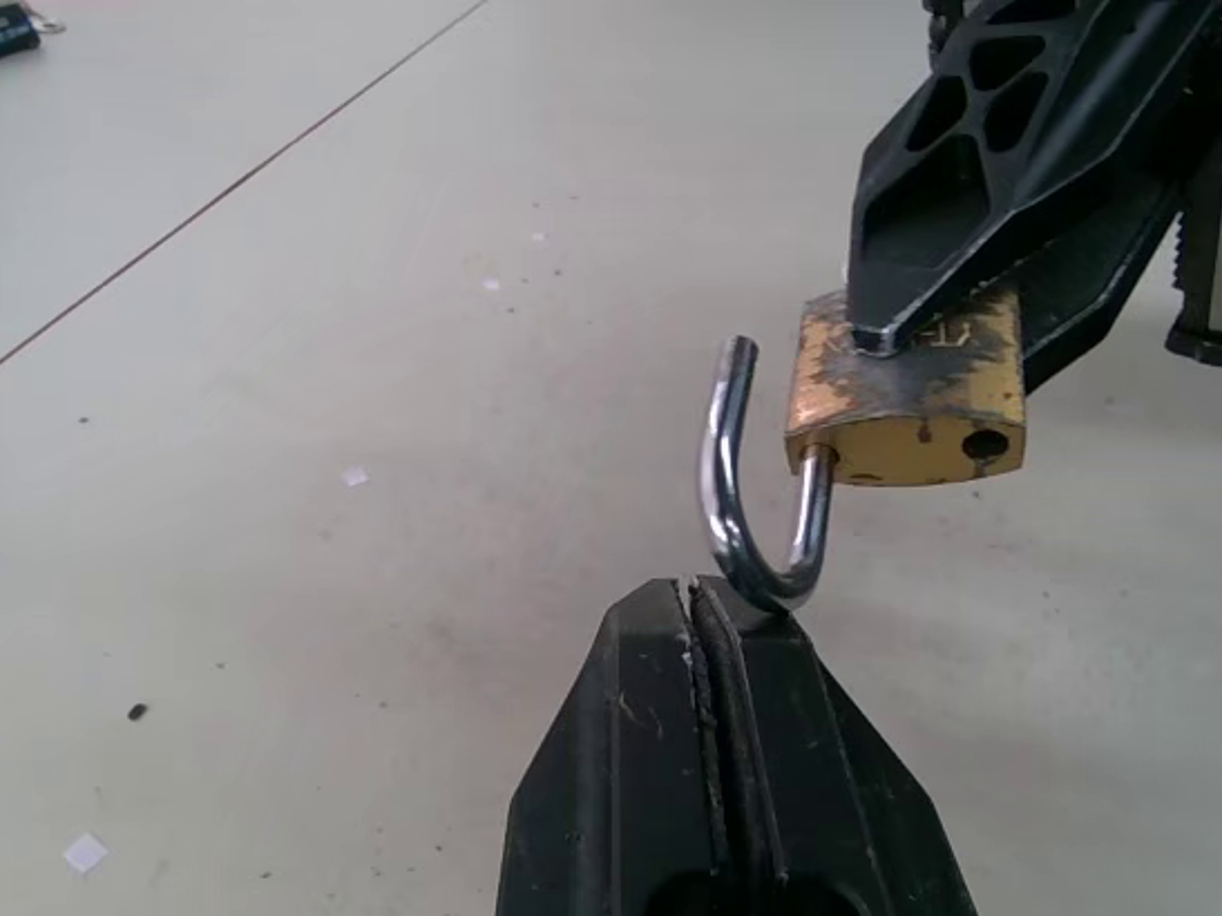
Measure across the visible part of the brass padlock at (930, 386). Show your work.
True span ≈ 2.3 cm
Edge pixels: (792, 391), (1022, 384)
Span in pixels = √((1022 − 792)² + (391 − 384)²) = 230 px
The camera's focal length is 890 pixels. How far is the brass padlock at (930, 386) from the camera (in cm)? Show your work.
Depth = focal length × true span / span in pixels = 890 × 2.3 / 230 = 8.9 cm
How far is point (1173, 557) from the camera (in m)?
0.207
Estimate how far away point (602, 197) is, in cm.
31.2
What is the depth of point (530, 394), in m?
0.231
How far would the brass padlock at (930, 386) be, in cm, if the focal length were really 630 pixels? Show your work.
Depth = focal length × true span / span in pixels = 630 × 2.3 / 230 = 6.3 cm
